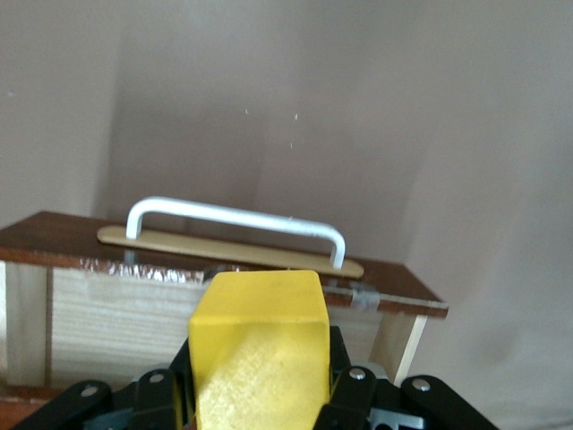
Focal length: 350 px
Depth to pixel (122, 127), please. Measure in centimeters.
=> 36.9 cm.
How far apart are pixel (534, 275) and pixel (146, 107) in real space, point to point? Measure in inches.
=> 21.9 in.
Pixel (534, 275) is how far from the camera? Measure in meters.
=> 0.493 m.
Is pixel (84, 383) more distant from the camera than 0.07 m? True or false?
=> True.
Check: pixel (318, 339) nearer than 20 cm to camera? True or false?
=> True.
